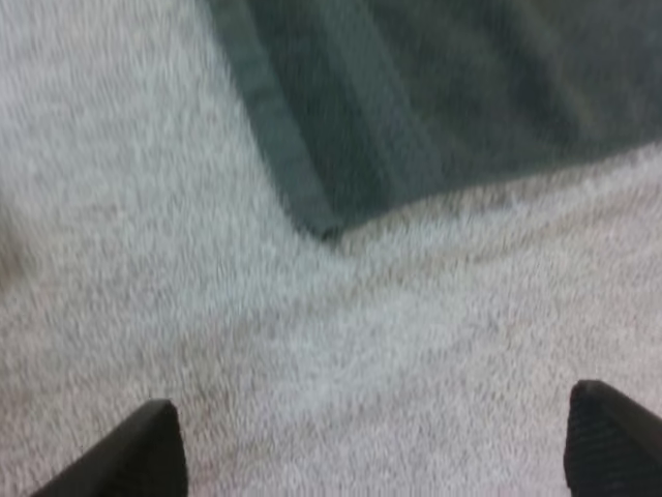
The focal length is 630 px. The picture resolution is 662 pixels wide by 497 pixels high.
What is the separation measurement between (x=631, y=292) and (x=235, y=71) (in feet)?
0.692

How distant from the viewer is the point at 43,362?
22.5 centimetres

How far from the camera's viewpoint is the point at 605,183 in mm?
307

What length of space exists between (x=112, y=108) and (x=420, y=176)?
12.8 centimetres

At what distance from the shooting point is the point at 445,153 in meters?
0.280

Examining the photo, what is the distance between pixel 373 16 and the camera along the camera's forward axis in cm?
27.5

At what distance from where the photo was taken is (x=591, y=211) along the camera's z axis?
0.997 ft

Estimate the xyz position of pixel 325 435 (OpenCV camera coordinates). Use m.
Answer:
(-0.008, 0.071, 0.254)

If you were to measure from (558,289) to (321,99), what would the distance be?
139 millimetres

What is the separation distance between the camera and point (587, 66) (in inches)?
12.22

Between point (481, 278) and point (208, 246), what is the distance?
121 mm

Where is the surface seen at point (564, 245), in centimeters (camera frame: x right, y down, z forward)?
(10.3, -0.7, 29.8)

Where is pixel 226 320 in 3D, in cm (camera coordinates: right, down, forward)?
(-4.6, 2.4, 24.6)

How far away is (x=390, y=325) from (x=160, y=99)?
0.130m

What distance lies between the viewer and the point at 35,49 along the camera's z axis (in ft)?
0.772

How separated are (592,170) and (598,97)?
0.037 meters

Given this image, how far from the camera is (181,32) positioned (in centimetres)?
25.2

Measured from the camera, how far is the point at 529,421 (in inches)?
11.14
